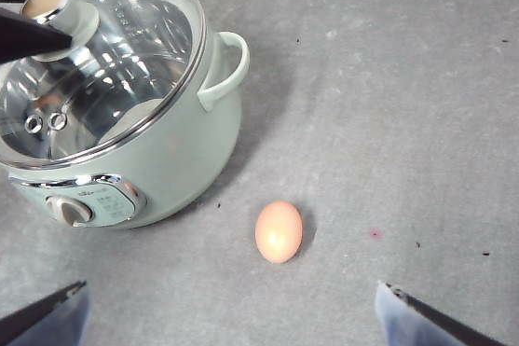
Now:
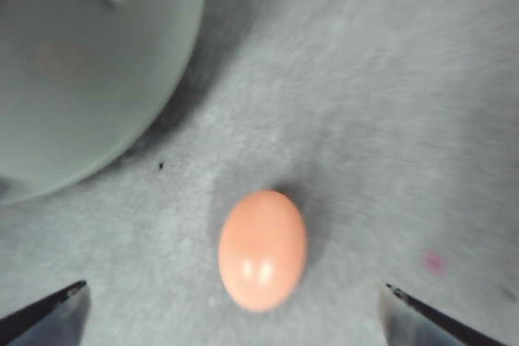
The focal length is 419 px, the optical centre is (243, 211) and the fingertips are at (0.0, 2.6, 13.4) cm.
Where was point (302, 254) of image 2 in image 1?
[300, 233]
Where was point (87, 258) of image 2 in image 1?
[177, 259]
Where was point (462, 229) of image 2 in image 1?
[387, 215]
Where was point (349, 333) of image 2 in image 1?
[333, 276]
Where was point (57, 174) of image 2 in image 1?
[170, 199]
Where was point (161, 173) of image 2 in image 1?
[219, 209]
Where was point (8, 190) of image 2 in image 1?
[147, 205]
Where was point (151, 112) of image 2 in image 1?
[215, 172]
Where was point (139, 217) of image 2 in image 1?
[208, 233]
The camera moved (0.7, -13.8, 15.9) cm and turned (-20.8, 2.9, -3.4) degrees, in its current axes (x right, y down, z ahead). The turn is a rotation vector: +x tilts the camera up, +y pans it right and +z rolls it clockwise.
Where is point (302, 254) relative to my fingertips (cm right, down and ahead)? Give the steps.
Same point in image 1: (300, 233)
Lens distortion: small
Corrected for the turn = (300, 233) rotated by (20.8, -2.9, 3.4) degrees = (284, 80)
Parallax in y = 80 - 254 = -174 px
Pixels from centre = 80 - 211 = -131 px
Depth = (focal length × move down - pixels from centre × move ahead) / parallax = (419 × (-13.8) - (-131) × 15.9) / (-174) = (-5782.2 - (-2082.9)) / (-174) = -3699.3 / (-174) = 21.3 cm
Right of the camera = (x - centre x) × depth / focal length = (302 - 243) × 21.3 / 419 = 3.0 cm
Down from the camera = (y - centre y) × depth / focal length = (254 - 211) × 21.3 / 419 = 2.2 cm
From the fingertips = (right, down, depth) - fingertips = (3.0, 2.2, 21.3) - (0.0, 2.6, 13.4) = (3.0, -0.4, 7.9) cm
Between the fingers? no
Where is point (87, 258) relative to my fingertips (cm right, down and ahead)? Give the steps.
Same point in image 1: (177, 259)
Lens distortion: small
Corrected for the turn = (177, 259) rotated by (20.8, -2.9, 3.4) degrees = (155, 99)
Parallax in y = 99 - 258 = -159 px
Pixels from centre = 99 - 211 = -112 px
Depth = (focal length × move down - pixels from centre × move ahead) / parallax = (419 × (-13.8) - (-112) × 15.9) / (-159) = (-5782.2 - (-1780.8)) / (-159) = -4001.4 / (-159) = 25.2 cm
Right of the camera = (x - centre x) × depth / focal length = (87 - 243) × 25.2 / 419 = -9.4 cm
Down from the camera = (y - centre y) × depth / focal length = (258 - 211) × 25.2 / 419 = 2.8 cm
From the fingertips = (right, down, depth) - fingertips = (-9.4, 2.8, 25.2) - (0.0, 2.6, 13.4) = (-9.4, 0.2, 11.8) cm
Between the fingers? no
